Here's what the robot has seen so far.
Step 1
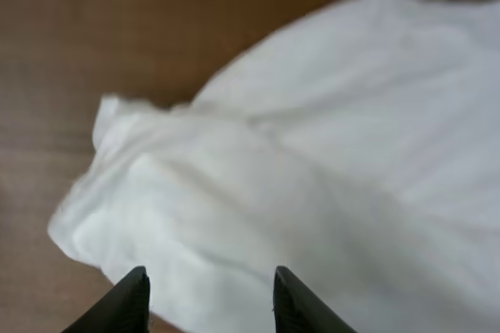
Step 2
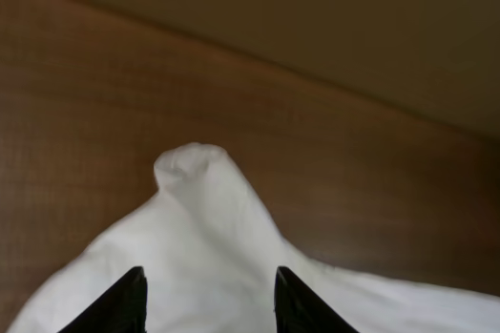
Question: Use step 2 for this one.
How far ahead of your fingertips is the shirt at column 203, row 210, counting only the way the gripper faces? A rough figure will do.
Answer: 6in

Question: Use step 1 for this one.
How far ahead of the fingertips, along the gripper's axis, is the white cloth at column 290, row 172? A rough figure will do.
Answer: 4in

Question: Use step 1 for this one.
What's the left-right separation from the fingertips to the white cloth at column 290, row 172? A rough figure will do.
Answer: right: 2in

